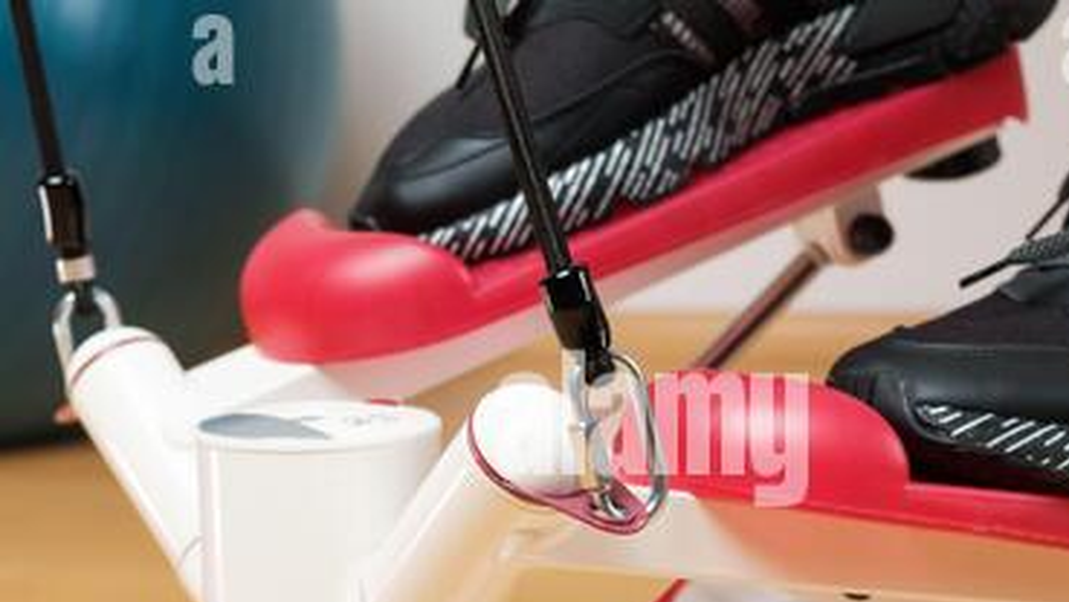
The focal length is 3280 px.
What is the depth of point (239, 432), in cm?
109.3
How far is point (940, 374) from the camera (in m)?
1.108
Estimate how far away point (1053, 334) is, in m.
1.139
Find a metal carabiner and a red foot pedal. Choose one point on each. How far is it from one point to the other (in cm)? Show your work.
Metal carabiner: pixel (598, 438), depth ≈ 97.8 cm
Red foot pedal: pixel (624, 250), depth ≈ 130.1 cm
Gap across the image ≈ 7.7 cm
Depth gap = 130.1 - 97.8 = 32.3 cm
Total distance = sqrt(gap across the image^2 + depth gap^2) = sqrt(7.7^2 + 32.3^2) = 33.2 cm
